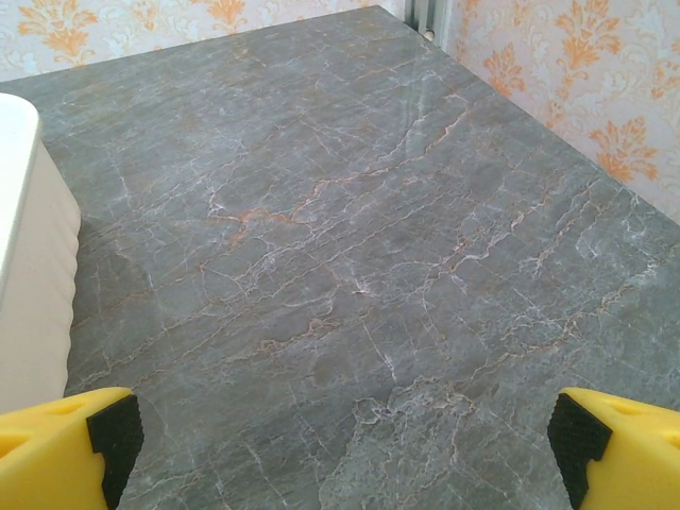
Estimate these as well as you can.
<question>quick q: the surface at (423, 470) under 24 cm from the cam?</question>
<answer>Yes</answer>
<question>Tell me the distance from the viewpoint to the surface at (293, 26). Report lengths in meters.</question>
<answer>0.412</answer>
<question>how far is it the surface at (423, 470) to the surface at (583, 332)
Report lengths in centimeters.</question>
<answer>9.3</answer>
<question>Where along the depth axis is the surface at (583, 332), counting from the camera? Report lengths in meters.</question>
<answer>0.178</answer>
